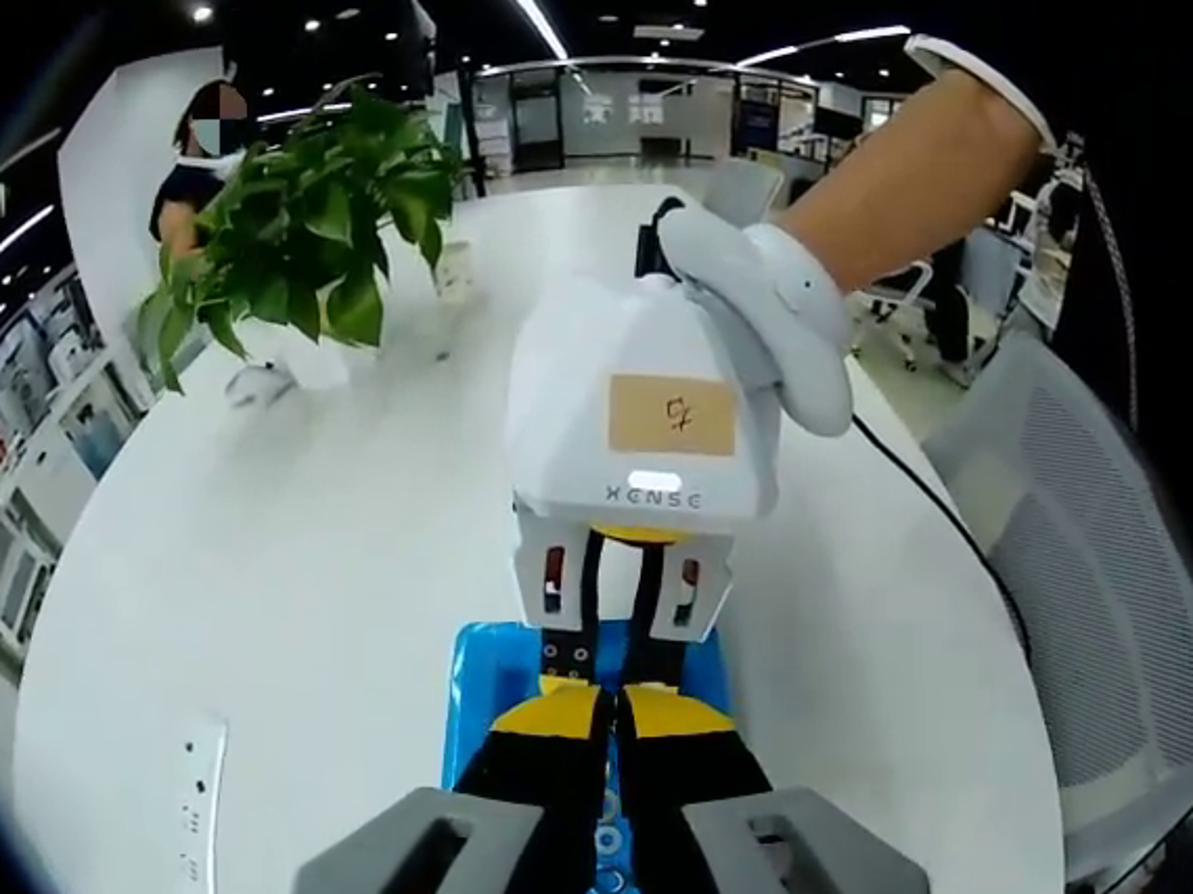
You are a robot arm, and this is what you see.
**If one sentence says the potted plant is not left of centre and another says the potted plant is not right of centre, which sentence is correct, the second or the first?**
the second

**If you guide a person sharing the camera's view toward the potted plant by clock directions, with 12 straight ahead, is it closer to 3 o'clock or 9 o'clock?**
9 o'clock

